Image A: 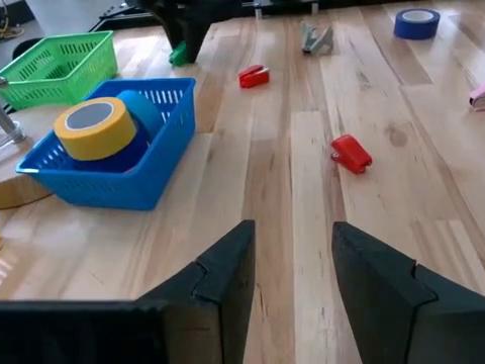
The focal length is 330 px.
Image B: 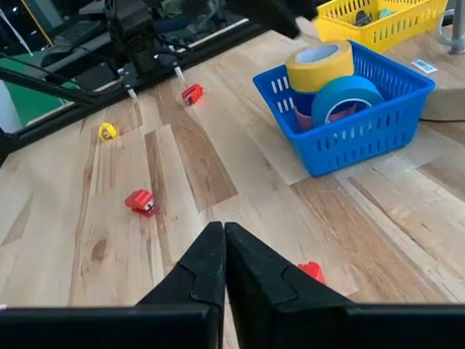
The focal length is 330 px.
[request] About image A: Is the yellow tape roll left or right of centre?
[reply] left
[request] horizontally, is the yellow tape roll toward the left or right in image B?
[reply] right
